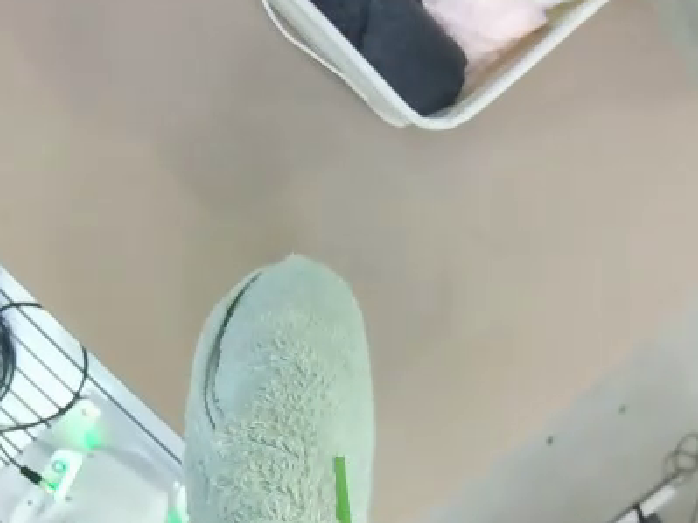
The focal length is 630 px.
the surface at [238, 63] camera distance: 48 centimetres
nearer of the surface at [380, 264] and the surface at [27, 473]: the surface at [380, 264]
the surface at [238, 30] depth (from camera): 48 centimetres
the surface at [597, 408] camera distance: 169 centimetres
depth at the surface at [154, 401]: 55 centimetres
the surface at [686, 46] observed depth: 148 centimetres
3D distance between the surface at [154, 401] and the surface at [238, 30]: 34 centimetres
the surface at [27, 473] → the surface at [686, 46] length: 175 centimetres
